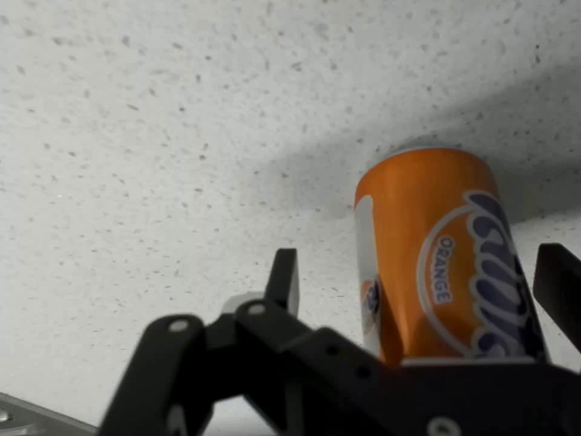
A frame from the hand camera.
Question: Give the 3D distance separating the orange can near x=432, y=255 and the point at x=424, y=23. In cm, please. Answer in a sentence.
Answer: The point at x=424, y=23 lies at a distance from the orange can near x=432, y=255 of about 7.1 cm.

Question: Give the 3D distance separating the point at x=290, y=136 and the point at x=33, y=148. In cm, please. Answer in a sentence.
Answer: The point at x=33, y=148 lies at a distance from the point at x=290, y=136 of about 10.2 cm.

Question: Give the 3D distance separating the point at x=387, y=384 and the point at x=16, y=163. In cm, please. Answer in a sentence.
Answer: The point at x=16, y=163 lies at a distance from the point at x=387, y=384 of about 17.9 cm.

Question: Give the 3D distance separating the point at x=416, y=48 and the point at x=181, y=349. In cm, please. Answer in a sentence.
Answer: The point at x=181, y=349 lies at a distance from the point at x=416, y=48 of about 11.0 cm.

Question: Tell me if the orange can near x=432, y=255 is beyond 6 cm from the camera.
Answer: yes

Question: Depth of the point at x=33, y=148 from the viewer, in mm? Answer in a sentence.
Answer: In this image, the depth of the point at x=33, y=148 is roughly 184 mm.

